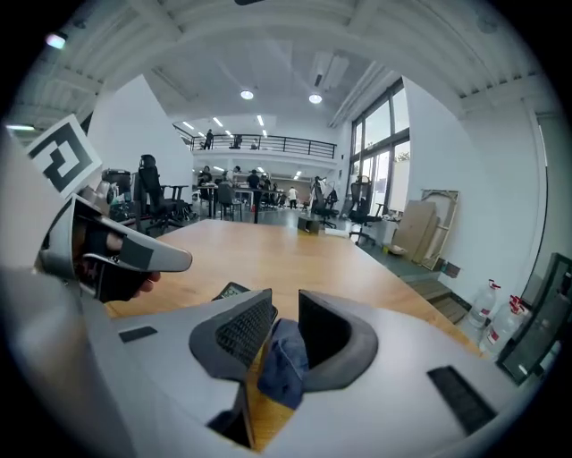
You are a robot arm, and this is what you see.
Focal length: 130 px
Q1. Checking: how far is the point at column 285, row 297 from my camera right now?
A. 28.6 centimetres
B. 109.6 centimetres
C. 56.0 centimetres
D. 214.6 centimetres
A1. A

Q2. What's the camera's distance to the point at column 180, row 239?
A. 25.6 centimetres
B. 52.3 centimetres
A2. B

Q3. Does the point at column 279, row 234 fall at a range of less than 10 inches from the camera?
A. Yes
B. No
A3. B

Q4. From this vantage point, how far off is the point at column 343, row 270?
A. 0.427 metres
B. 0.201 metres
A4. A

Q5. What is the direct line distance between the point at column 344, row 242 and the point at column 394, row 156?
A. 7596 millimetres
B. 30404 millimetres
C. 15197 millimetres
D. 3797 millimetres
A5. D

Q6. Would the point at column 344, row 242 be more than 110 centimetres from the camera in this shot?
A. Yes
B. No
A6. B

